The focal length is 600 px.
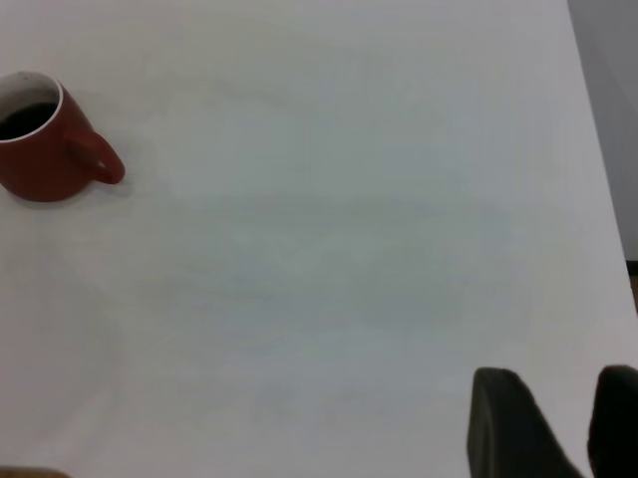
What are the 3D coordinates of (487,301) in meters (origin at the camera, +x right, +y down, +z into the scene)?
(0.147, 0.048, 0.513)

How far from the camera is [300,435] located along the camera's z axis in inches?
17.96

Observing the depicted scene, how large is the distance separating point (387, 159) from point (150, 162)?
22.5cm

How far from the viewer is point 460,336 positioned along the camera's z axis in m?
0.497

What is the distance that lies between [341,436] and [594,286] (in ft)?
0.833

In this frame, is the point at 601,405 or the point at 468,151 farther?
the point at 468,151

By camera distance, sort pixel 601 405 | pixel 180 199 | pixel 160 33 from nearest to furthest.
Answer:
pixel 601 405
pixel 180 199
pixel 160 33

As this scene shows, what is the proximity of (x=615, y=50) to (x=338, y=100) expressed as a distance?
0.424 meters

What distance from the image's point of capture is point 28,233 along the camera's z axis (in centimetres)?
53.7

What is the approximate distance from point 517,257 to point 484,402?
0.450 m

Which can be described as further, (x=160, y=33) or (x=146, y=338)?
(x=160, y=33)

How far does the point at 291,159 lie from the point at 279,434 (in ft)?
0.839

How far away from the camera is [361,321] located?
501mm

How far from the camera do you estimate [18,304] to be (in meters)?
0.504

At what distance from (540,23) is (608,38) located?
0.165 metres

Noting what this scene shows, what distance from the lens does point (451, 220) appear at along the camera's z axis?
0.551 metres

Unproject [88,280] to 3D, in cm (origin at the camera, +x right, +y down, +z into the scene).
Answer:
(-19.0, 3.1, 51.6)

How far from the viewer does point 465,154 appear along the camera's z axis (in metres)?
0.587

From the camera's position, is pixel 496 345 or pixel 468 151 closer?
pixel 496 345

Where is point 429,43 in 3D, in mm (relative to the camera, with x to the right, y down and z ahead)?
(125, -217, 658)

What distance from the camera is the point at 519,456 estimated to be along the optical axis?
0.088 metres

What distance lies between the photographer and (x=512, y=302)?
0.514 meters

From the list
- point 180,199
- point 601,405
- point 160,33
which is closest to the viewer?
point 601,405
